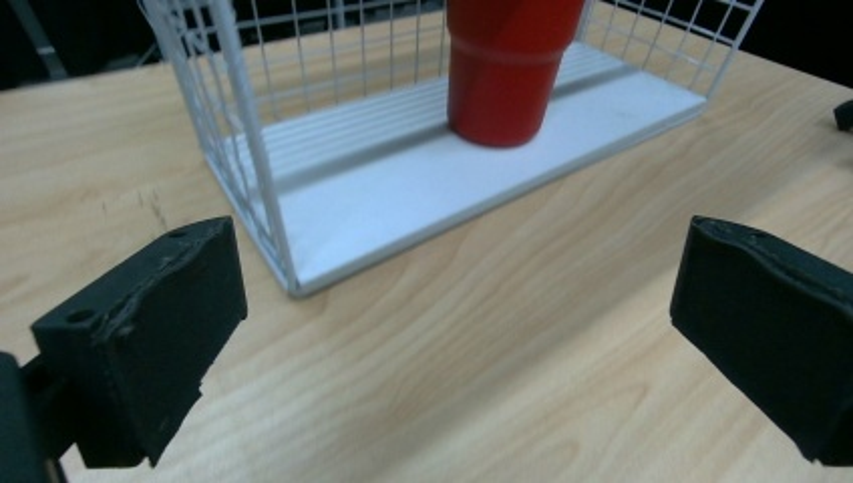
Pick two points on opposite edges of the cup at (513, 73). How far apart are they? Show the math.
Physical size: about 7.0 cm
Edges: (449, 73), (556, 73)
Size in pixels = 556 - 449 = 107 px
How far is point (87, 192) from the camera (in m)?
0.285
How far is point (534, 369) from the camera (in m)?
0.210
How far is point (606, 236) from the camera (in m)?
0.280
